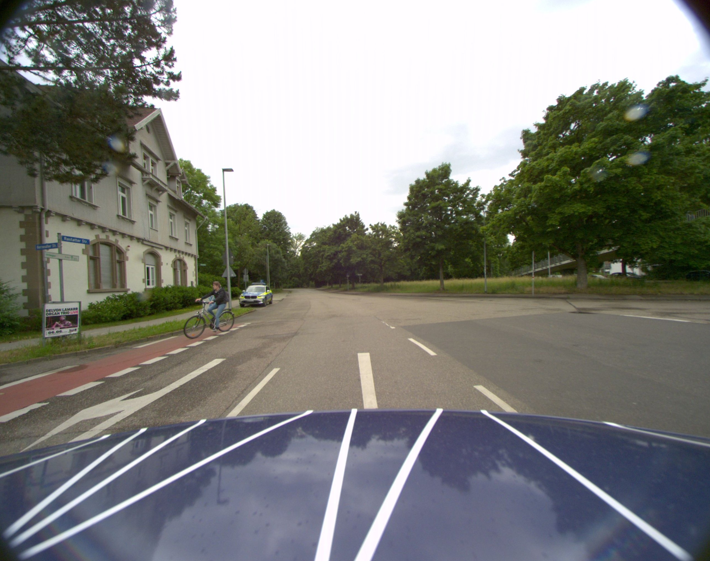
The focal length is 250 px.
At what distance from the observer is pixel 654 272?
45500 millimetres

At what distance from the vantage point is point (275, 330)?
29.6ft

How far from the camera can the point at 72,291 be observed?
11233 millimetres

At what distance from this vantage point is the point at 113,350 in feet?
23.3

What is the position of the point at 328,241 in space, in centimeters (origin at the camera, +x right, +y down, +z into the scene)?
(-583, -847, 5477)

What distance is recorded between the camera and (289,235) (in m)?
62.3

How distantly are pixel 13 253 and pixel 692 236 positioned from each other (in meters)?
32.0

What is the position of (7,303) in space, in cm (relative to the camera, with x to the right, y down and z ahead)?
(-1102, 74, 800)

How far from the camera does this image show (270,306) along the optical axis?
20.5m

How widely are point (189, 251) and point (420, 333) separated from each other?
24401 millimetres

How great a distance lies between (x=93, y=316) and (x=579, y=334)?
56.4 feet

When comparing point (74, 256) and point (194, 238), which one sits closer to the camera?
point (74, 256)

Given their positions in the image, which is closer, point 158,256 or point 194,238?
point 158,256

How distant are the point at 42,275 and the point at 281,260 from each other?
43089mm

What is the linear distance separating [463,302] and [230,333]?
1347cm

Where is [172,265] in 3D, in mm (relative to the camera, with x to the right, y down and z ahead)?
(-14958, -1203, 20732)

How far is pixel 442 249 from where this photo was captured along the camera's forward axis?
70.9 feet

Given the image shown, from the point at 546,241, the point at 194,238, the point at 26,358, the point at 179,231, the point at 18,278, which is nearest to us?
the point at 26,358

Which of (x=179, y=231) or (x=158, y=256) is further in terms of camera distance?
(x=179, y=231)

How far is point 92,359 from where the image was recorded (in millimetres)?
6471

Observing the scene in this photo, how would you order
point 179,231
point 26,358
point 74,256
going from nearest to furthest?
1. point 26,358
2. point 74,256
3. point 179,231

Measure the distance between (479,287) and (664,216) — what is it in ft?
41.1

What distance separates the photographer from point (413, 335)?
7407mm
